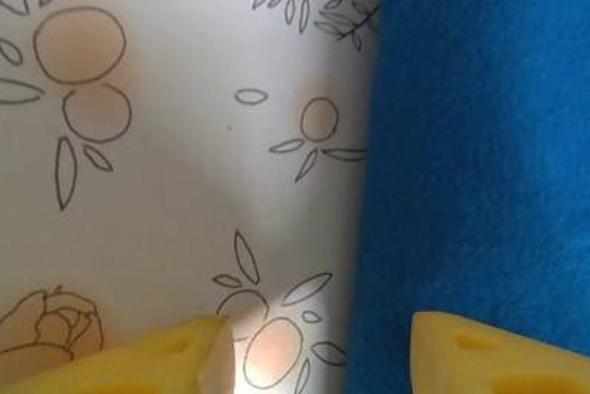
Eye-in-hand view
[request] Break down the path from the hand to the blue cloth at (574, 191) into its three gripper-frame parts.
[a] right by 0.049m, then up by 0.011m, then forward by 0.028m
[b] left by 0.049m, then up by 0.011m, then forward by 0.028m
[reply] a
